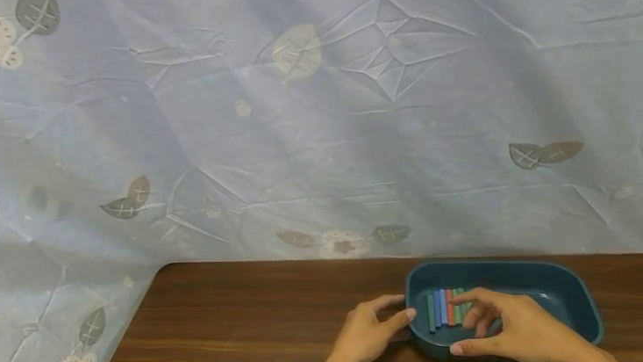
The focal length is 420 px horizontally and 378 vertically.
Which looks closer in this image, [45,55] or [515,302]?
[515,302]

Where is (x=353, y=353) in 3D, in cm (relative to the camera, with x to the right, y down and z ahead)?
(3.9, 23.4, 49.4)

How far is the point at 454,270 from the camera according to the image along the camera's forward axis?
689mm

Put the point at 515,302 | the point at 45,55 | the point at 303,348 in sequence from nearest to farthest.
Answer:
1. the point at 515,302
2. the point at 45,55
3. the point at 303,348

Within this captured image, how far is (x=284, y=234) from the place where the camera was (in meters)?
0.751

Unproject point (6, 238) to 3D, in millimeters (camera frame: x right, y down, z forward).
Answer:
(-384, 78, 503)

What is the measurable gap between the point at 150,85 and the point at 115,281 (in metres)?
0.382

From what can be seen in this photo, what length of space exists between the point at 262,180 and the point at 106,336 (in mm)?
385

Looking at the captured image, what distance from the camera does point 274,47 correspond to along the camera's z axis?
524 millimetres

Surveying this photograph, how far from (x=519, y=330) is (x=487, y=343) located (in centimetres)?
3.8

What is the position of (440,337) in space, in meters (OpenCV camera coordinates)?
(0.175, 0.253, 0.597)

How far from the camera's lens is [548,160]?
0.604m

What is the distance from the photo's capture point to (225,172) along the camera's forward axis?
654mm

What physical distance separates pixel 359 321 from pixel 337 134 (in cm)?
28.2

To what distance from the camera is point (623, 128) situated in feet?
1.805

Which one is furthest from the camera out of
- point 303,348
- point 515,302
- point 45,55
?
point 303,348

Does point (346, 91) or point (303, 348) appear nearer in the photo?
point (346, 91)

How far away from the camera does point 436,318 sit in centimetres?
62.6

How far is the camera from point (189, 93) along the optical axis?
56.3 cm

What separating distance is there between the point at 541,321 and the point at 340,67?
15.53 inches

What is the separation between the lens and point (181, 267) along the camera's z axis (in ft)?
2.735

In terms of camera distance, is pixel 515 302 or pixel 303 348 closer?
pixel 515 302

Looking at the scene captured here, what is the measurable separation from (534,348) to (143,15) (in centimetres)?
58.9
